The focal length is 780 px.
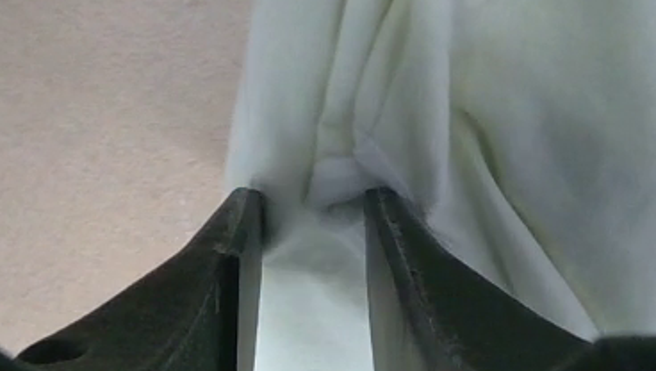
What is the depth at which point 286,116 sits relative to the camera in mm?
142

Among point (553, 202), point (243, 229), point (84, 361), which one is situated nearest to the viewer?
point (84, 361)

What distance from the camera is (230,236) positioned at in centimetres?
11.4

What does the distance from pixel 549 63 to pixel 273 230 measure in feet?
0.20

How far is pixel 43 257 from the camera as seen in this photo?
18.2 centimetres

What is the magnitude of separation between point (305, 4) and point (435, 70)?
2.5 cm

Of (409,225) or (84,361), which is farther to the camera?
(409,225)

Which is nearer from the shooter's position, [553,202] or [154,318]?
[154,318]

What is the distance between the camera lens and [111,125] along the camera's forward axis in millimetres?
158

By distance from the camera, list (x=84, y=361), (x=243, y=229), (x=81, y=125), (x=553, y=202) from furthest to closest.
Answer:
(x=81, y=125), (x=553, y=202), (x=243, y=229), (x=84, y=361)

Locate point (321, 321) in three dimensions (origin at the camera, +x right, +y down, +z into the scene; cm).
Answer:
(-0.1, 2.9, 16.8)

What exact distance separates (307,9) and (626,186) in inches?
2.48

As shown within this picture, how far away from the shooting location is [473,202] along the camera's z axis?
0.466 ft

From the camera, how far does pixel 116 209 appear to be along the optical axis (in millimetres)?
170

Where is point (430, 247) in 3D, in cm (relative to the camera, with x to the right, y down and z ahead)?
(1.4, 0.9, 11.0)

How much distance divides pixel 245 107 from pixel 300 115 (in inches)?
0.48

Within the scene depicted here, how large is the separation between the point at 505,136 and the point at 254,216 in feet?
0.15

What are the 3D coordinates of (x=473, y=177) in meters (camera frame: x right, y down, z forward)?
(0.026, -0.002, 0.139)

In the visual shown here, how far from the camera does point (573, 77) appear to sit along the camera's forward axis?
12.7cm

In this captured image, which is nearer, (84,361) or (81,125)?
(84,361)

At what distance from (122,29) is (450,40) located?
62mm

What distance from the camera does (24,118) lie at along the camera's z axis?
6.33 inches

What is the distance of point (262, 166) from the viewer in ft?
0.49
